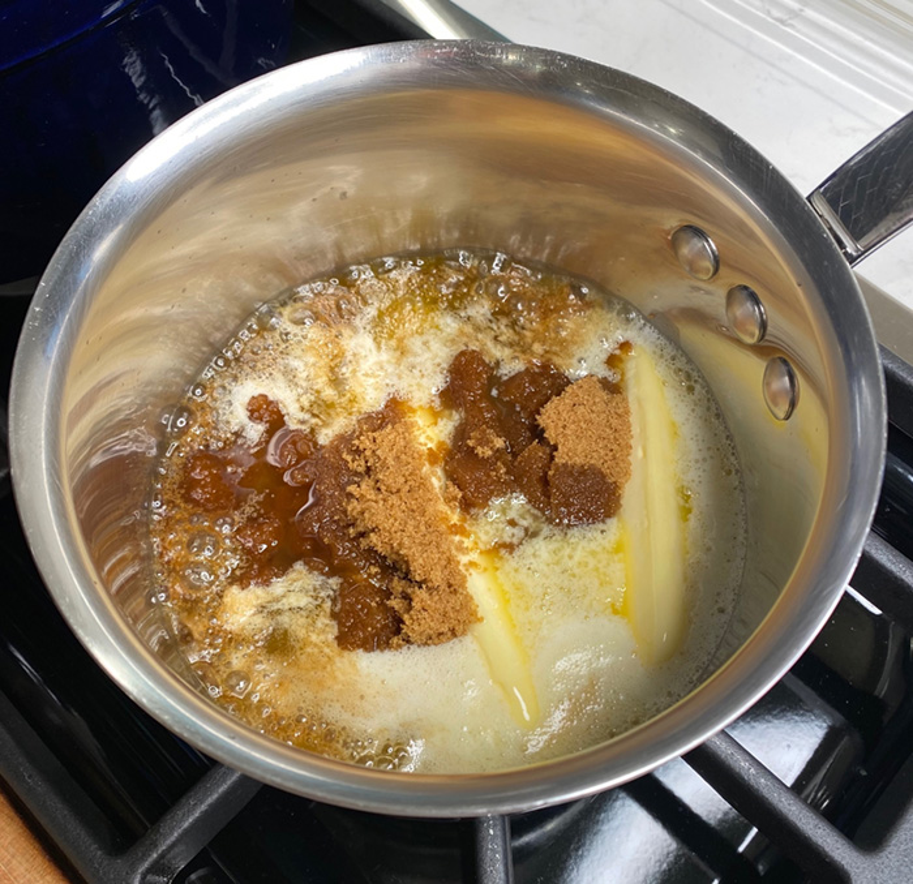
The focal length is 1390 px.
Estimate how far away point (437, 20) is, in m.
0.383
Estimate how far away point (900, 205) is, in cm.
28.9
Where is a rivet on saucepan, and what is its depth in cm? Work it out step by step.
Pixel: (780, 387)
Edge pixels: (778, 356), (783, 420)
Size in pixels = √((783 − 778)² + (420 − 356)²) = 64 px
Actual size ≈ 1.5 cm
Depth = focal length × actual size / size in pixels = 1390 × 1.5 / 64 = 32.6 cm
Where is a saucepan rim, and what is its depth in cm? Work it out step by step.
Pixel: (348, 777)
Edge pixels: (16, 373), (864, 523)
Size in pixels = √((864 − 16)² + (523 − 373)²) = 861 px
Actual size ≈ 16.8 cm
Depth = focal length × actual size / size in pixels = 1390 × 16.8 / 861 = 27.1 cm
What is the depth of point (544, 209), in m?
0.342
